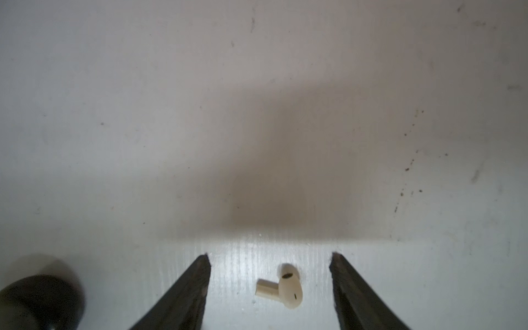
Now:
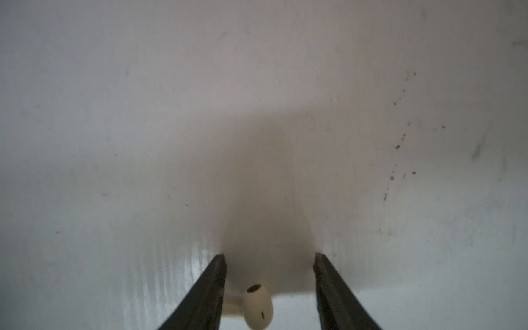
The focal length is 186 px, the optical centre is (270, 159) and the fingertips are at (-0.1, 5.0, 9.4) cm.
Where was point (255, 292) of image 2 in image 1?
[288, 279]
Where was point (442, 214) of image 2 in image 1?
[444, 226]
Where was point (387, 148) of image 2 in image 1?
[398, 170]
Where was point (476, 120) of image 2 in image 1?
[475, 150]
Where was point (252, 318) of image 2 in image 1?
[286, 298]
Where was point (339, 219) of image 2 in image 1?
[356, 225]
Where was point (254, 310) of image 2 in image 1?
[288, 292]
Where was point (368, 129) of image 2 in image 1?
[383, 154]
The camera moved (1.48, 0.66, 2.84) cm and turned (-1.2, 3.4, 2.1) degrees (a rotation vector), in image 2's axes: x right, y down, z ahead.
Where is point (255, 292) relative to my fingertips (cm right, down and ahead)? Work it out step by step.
In image 1: (288, 279)
Lens distortion: small
With the camera's turn undone = (288, 279) rotated by (1.2, -3.4, -2.1) degrees = (281, 272)
Shift in x = 281 - 255 = 26 px
Pixels from centre = 281 - 270 = 11 px
Depth = (focal length · move right - pixels from centre · move ahead) / shift = (186 · 1.48 - 11 · 2.84) / 26 = (275.28 - 31.24) / 26 = 244.04 / 26 = 9.4 cm
Right of the camera ≈ -0.8 cm
Down from the camera ≈ 6.3 cm
From the fingertips = (right, down, depth) - fingertips = (-0.8, 6.3, 9.4) - (-0.1, 5.0, 9.4) = (-0.7, 1.3, 0.0) cm
Would the fingertips close on that exact spot? maybe
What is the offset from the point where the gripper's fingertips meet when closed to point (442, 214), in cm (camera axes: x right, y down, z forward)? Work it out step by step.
In image 1: (444, 226)
Lens distortion: small
With the camera's turn undone = (444, 226) rotated by (1.2, -3.4, -2.1) degrees = (425, 213)
Shift in x = 425 - 442 = -17 px
Pixels from centre = 425 - 270 = 155 px
Depth = (focal length · move right - pixels from centre · move ahead) / shift = (186 · 1.48 - 155 · 2.84) / (-17) = (275.28 - 440.2) / (-17) = -164.92 / (-17) = 9.7 cm
Right of the camera ≈ 9.0 cm
Down from the camera ≈ 2.7 cm
From the fingertips = (right, down, depth) - fingertips = (9.0, 2.7, 9.7) - (-0.1, 5.0, 9.4) = (9.1, -2.3, 0.3) cm
Would the fingertips close on that exact spot? no
